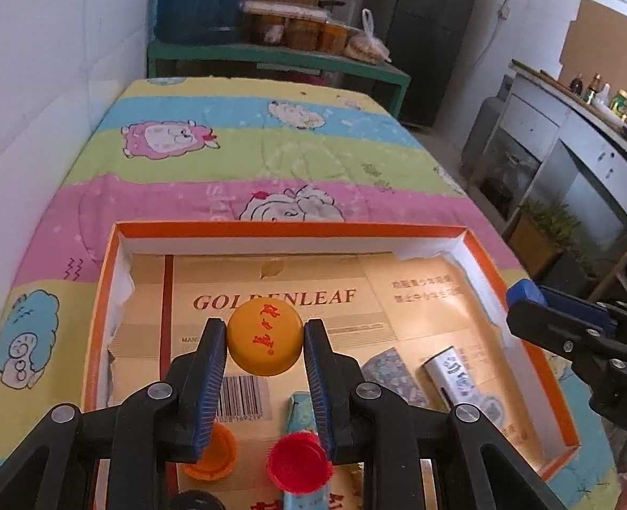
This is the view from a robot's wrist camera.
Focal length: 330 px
Q: How far into the scene is point [99, 332], counting from the camera?
A: Approx. 5.7 inches.
Q: What is the depth value of point [242, 179]?
A: Approx. 12.4 inches.
Q: Which one is closer to the lens, point [335, 203] or point [252, 495], in this image?
A: Point [252, 495].
Q: From the camera's point of view, is point [288, 196] more than 5.9 inches away? (yes/no)
A: Yes.
Q: Next: point [385, 343] or point [327, 148], which is closer to the camera?
A: Point [385, 343].
